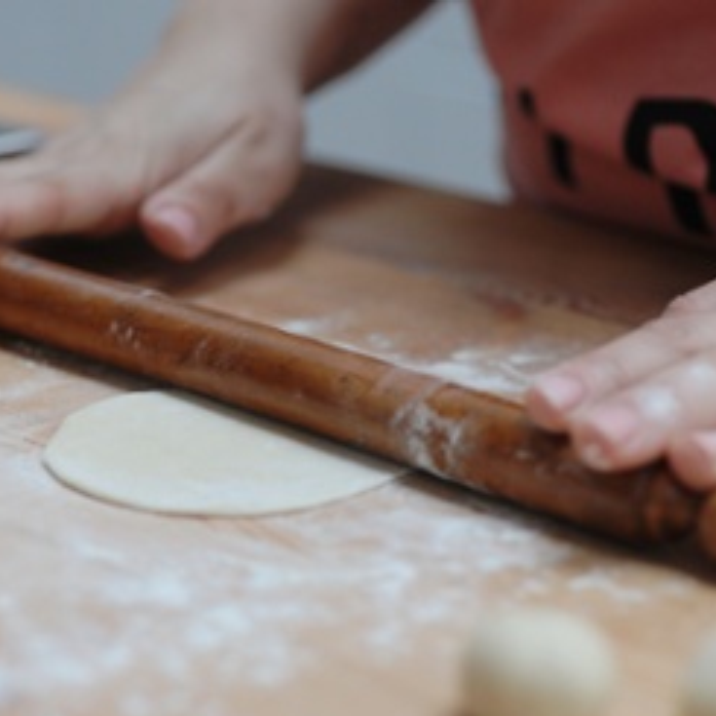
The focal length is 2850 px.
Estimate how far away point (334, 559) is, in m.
0.823
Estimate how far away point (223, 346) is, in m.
0.928
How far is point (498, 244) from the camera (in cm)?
115.7
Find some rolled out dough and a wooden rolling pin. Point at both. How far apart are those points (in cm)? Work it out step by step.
Rolled out dough: at (203, 460), depth ≈ 89.5 cm
Wooden rolling pin: at (325, 395), depth ≈ 89.7 cm
Gap across the image ≈ 4.4 cm
Depth gap = 89.7 - 89.5 = 0.2 cm
Total distance = sqrt(gap across the image^2 + depth gap^2) = sqrt(4.4^2 + 0.2^2) = 4.4 cm
